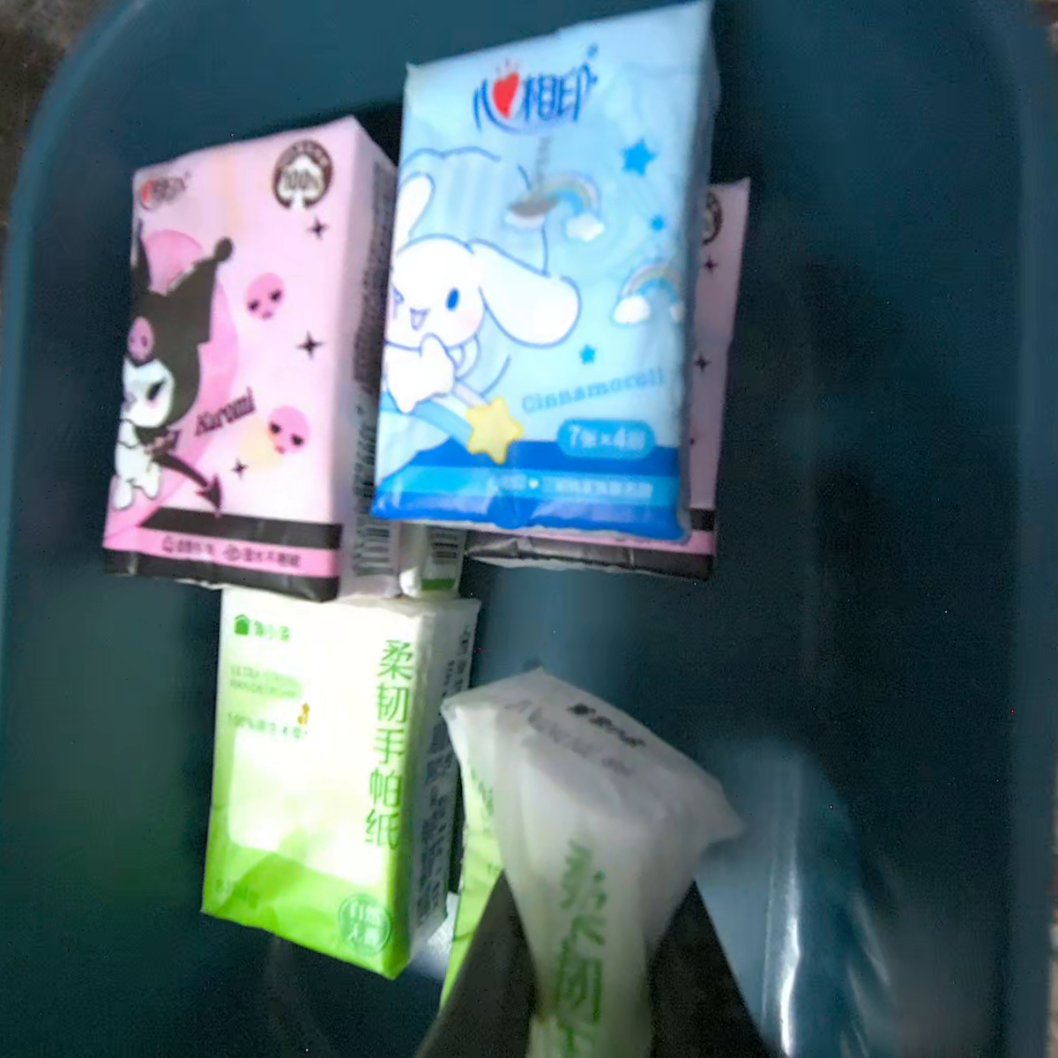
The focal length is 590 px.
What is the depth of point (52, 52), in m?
0.19
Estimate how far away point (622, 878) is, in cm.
7.8
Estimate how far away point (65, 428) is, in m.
0.11
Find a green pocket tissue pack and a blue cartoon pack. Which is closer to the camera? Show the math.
Green pocket tissue pack: pixel (331, 762), depth ≈ 12.6 cm
Blue cartoon pack: pixel (555, 141), depth ≈ 9.2 cm
Comparison: 9.2 < 12.6
Closer: blue cartoon pack
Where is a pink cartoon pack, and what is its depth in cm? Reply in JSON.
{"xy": [243, 460], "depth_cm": 10.0}
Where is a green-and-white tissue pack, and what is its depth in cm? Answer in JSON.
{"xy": [607, 813], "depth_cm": 8.2}
